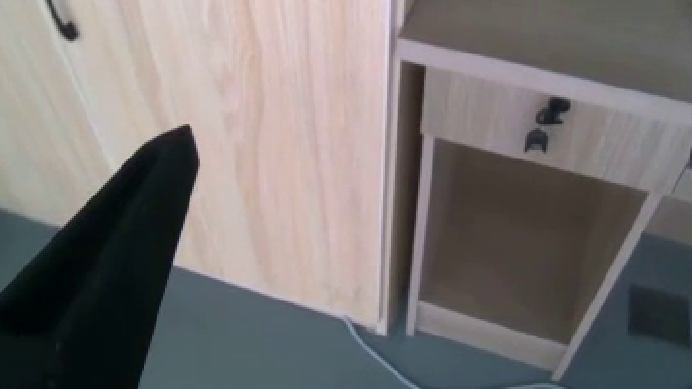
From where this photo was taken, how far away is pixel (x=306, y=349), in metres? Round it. 1.11 metres, roughly.
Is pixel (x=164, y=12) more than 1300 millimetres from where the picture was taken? No.
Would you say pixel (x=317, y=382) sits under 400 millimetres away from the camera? No.
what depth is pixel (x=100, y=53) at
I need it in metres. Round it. I'd estimate 0.78 metres.
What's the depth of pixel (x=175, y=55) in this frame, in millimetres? Approximately 737 millimetres.
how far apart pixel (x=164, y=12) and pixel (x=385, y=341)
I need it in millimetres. Close to 667 millimetres.
